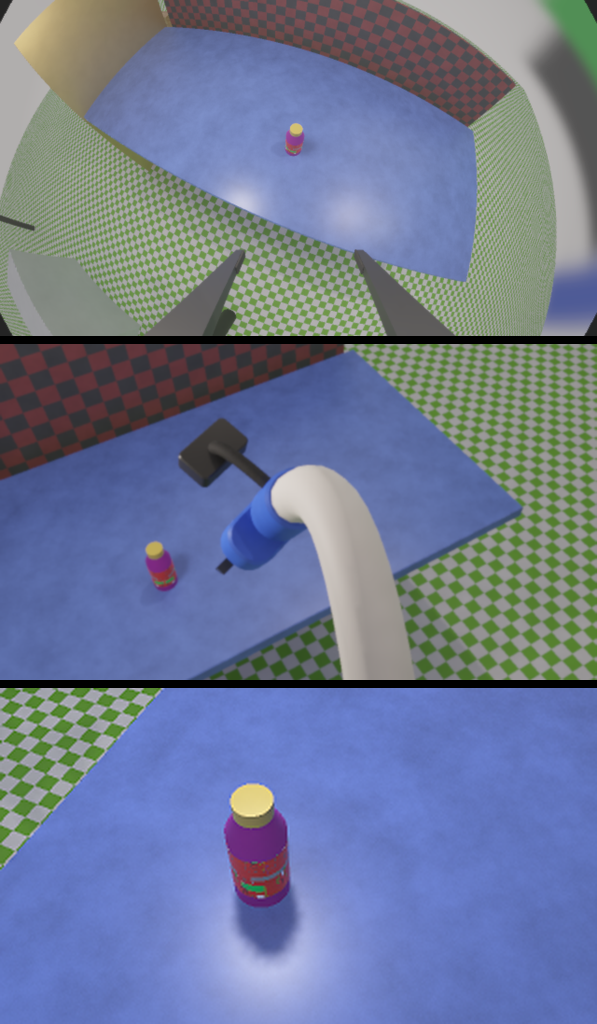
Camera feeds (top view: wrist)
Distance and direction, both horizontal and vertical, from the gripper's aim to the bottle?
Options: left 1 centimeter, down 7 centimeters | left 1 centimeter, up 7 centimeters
left 1 centimeter, up 7 centimeters
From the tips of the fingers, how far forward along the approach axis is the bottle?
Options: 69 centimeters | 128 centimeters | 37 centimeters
37 centimeters
